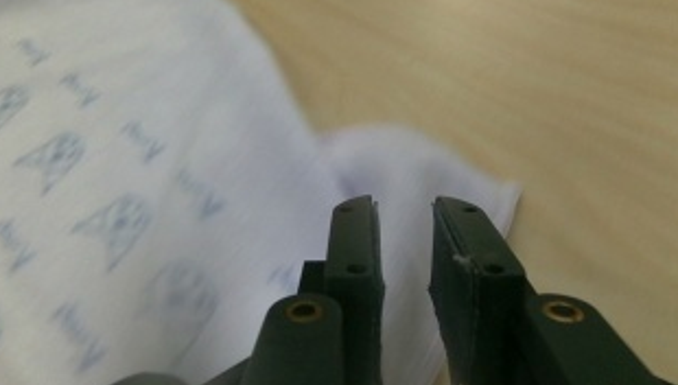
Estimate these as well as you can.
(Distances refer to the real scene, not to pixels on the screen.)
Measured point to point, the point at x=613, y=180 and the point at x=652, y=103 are 4.0 centimetres apart.
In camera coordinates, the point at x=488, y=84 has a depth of 19.6 centimetres.
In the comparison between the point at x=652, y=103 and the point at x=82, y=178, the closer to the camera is the point at x=652, y=103.
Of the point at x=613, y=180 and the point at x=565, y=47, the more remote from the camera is the point at x=565, y=47.
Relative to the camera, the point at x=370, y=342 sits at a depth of 7.7 centimetres.
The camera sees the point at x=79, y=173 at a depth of 20.8 centimetres.
